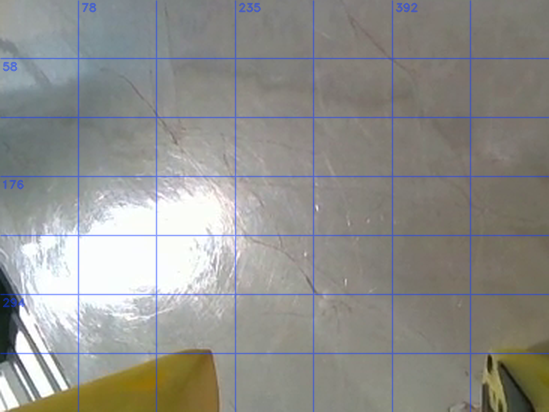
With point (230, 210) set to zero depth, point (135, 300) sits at 5 centimeters.
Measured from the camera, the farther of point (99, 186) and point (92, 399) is point (99, 186).
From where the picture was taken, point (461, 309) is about 9 centimeters away.
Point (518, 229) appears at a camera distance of 8 centimeters.
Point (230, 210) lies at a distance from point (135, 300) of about 6 centimeters.
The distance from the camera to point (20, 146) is 22 centimeters.
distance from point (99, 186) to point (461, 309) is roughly 12 centimeters
